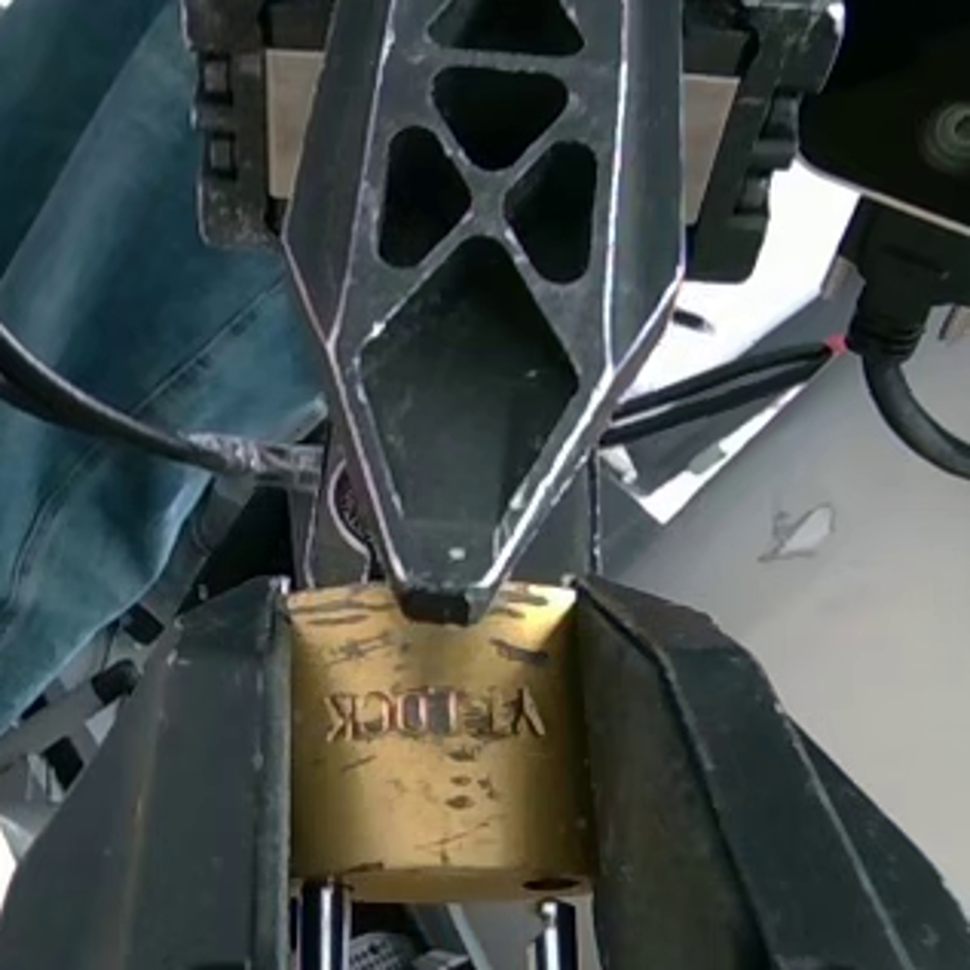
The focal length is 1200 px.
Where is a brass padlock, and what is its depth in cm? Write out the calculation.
Pixel: (442, 760)
Edge pixels: (439, 624), (442, 900)
Size in the image = sqrt((442 - 439)^2 + (900 - 624)^2) = 276 px
True size: about 2.1 cm
Distance from the camera = focal length * true size / size in the image = 1200 * 2.1 / 276 = 9.1 cm
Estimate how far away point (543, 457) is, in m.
0.092
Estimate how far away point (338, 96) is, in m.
0.097
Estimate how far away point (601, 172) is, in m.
0.091
